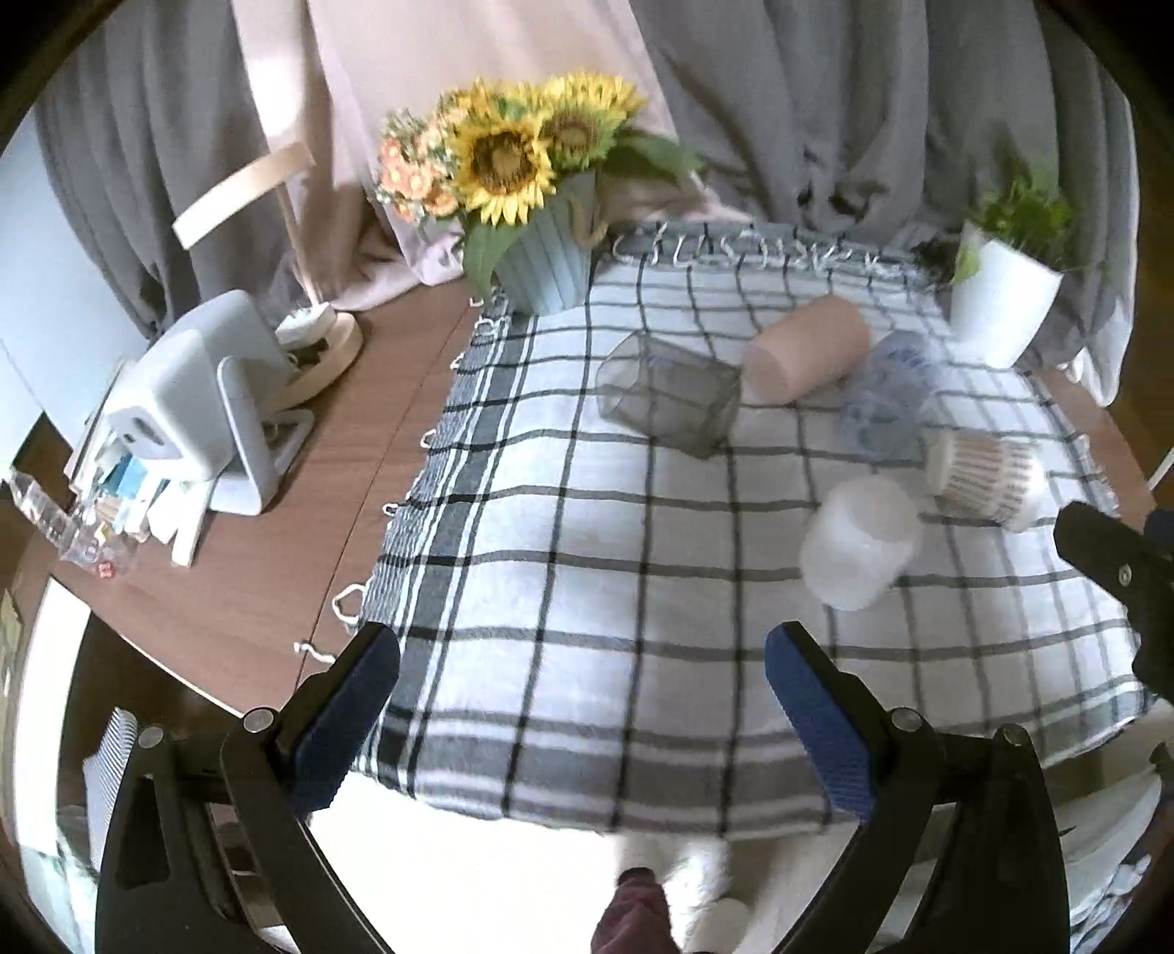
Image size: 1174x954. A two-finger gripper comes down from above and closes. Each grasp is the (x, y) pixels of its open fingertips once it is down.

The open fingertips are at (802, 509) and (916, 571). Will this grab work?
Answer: Yes

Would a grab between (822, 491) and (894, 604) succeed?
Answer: Yes

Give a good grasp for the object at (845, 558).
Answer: [[806, 503], [911, 584]]

